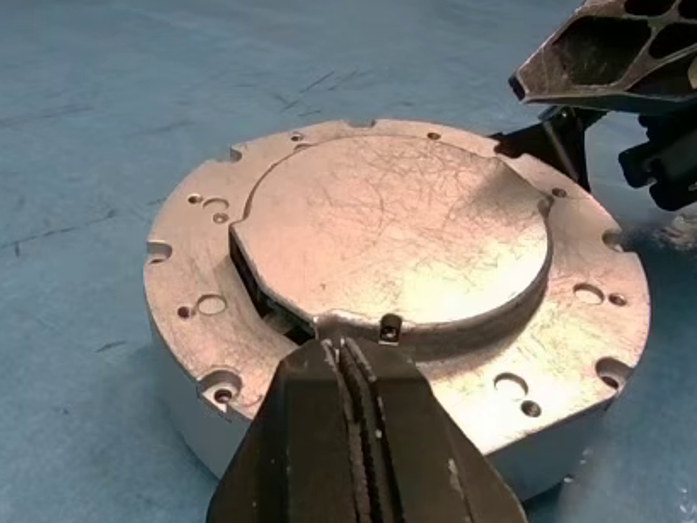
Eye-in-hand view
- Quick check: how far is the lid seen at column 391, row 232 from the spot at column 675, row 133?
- 99 millimetres
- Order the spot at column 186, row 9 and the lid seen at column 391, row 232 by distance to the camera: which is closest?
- the lid seen at column 391, row 232
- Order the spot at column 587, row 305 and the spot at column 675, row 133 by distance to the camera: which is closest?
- the spot at column 587, row 305
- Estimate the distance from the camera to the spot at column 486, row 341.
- 121 millimetres
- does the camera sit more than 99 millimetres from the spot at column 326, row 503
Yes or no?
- no
